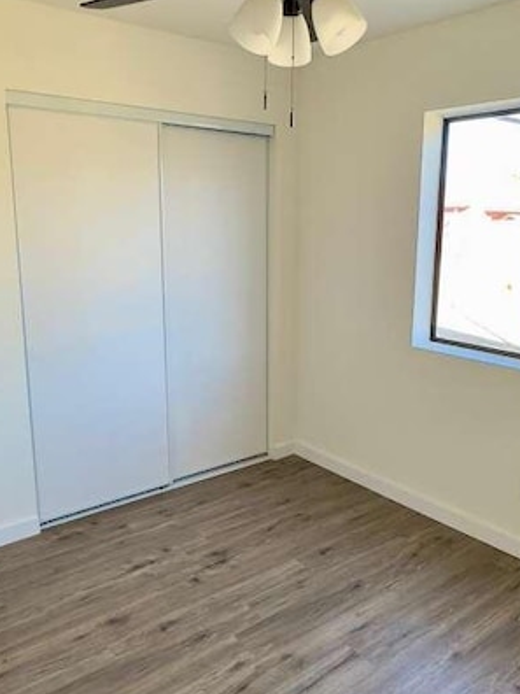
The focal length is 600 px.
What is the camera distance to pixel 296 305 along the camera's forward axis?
3.98 metres

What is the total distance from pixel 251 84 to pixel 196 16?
682mm

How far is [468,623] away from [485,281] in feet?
5.44

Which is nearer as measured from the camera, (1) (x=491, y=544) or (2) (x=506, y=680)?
(2) (x=506, y=680)

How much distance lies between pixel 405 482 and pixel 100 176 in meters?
2.33

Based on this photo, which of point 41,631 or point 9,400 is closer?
point 41,631

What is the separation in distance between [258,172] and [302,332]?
1.06 meters

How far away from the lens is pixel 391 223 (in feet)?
10.7

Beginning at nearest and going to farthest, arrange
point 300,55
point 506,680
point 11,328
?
point 300,55 → point 506,680 → point 11,328

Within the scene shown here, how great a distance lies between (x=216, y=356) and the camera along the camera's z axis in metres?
3.68

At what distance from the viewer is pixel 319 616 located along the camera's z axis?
2460 mm

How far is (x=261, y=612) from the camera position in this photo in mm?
2483

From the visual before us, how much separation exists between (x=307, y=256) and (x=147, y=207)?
3.61ft

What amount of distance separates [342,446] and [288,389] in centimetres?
54

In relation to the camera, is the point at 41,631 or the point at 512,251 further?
the point at 512,251

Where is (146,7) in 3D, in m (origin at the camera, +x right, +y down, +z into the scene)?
(-0.51, -1.54, 2.72)

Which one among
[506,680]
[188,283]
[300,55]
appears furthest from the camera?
[188,283]

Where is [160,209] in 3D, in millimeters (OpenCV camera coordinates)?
(-535, -755, 3290)

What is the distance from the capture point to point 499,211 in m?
3.00

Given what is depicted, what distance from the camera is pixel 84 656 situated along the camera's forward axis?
2271mm

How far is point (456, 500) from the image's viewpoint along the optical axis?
10.3 ft

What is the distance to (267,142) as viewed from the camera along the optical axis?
3658mm

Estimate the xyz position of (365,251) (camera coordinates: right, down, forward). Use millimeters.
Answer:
(619, -559, 3451)
